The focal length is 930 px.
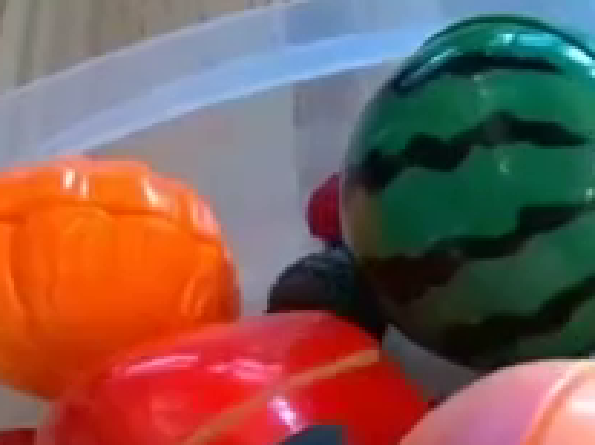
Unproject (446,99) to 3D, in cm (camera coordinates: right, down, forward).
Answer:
(2.3, -1.8, 14.1)

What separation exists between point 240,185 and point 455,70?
0.10 meters

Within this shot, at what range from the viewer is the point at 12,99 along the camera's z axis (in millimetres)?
276

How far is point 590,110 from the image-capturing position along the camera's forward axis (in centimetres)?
13.3

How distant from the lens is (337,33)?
0.840 ft

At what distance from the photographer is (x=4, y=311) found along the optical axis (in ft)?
0.54

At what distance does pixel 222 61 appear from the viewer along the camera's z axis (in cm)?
26.1

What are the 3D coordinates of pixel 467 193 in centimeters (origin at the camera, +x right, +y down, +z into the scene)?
(2.5, -0.4, 13.5)

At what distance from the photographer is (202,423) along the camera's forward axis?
0.13 meters

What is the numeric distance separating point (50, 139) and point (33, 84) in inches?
1.32

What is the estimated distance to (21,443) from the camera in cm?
15.9

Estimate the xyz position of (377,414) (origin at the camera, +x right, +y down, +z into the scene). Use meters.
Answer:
(0.012, 0.028, 0.135)

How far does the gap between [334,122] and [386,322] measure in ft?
0.28

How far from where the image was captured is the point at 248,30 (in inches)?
10.53

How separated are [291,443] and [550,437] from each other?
27 mm

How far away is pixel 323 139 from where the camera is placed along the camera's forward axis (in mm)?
233

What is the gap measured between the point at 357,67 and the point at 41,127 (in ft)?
0.27
